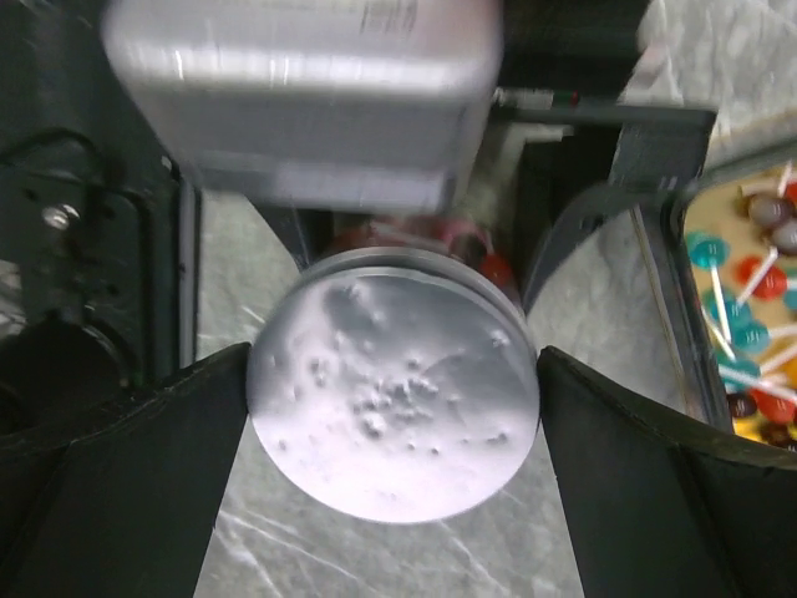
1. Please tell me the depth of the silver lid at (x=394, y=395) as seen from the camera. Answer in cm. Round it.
13 centimetres
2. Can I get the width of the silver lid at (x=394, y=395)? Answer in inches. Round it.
3 inches
